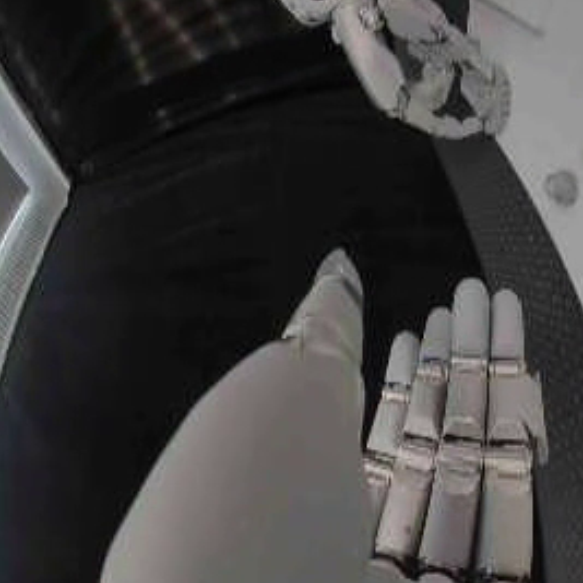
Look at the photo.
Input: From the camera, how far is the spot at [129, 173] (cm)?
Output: 145.7 centimetres.
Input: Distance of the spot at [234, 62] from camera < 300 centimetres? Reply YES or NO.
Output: YES
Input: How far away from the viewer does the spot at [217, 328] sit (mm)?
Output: Approximately 788 millimetres.
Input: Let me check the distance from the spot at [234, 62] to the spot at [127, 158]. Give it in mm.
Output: 737 millimetres
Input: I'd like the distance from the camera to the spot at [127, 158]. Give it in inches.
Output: Looks like 61.8 inches.
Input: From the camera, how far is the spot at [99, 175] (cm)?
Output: Roughly 157.4 centimetres from the viewpoint.
